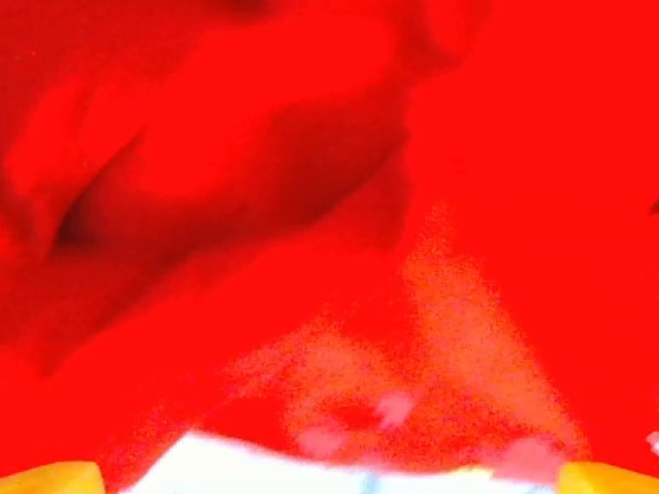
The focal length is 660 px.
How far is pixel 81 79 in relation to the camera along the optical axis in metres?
0.168

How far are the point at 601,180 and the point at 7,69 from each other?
0.691 feet

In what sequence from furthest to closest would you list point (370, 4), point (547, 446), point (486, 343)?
point (547, 446), point (486, 343), point (370, 4)

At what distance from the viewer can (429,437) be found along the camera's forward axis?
238 mm

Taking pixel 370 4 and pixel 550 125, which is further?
pixel 550 125

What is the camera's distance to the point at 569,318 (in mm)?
268

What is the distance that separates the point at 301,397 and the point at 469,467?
0.081 meters

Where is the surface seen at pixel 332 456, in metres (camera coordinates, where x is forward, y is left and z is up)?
(0.237, -0.001, -0.075)

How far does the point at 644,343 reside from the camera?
0.943 feet

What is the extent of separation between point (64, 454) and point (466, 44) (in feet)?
0.565

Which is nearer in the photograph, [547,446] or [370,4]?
[370,4]

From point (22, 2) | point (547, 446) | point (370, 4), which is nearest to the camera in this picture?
point (22, 2)

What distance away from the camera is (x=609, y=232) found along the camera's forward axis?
0.876 ft

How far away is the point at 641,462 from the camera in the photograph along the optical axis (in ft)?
1.039

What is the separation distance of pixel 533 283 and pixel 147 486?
159 millimetres

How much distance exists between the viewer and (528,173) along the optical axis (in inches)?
9.52

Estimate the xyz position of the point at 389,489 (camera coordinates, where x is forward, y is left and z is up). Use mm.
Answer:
(283, -26, -104)

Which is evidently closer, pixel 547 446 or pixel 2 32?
pixel 2 32

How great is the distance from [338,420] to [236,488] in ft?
0.171

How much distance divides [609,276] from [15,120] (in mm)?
226

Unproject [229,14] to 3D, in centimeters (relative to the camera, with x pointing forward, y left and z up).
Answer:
(17.9, 2.7, 6.3)

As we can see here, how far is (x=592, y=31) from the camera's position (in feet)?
0.765

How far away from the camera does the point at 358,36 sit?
0.637ft
